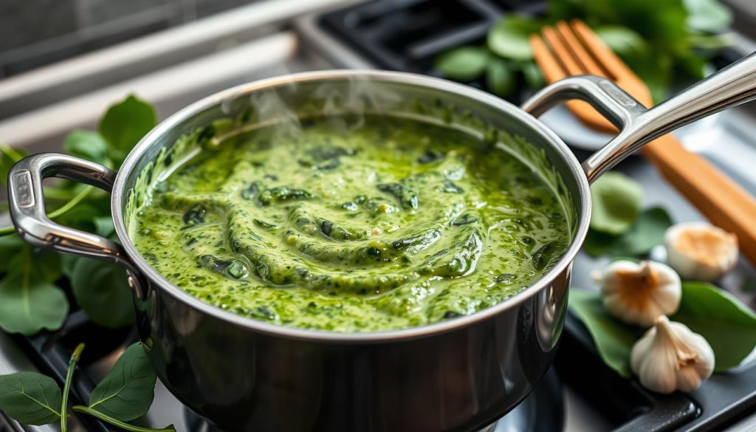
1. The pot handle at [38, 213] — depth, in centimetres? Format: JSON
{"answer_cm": 56.1}
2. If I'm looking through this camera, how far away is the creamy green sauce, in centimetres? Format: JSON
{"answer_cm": 64.7}
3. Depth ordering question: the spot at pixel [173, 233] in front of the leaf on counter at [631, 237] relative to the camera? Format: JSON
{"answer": true}
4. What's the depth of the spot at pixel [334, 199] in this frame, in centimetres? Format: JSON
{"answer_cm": 67.0}
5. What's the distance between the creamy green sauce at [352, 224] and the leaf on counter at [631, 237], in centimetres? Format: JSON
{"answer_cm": 18.6}
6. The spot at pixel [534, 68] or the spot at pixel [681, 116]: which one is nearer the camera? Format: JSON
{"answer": "spot at pixel [681, 116]"}
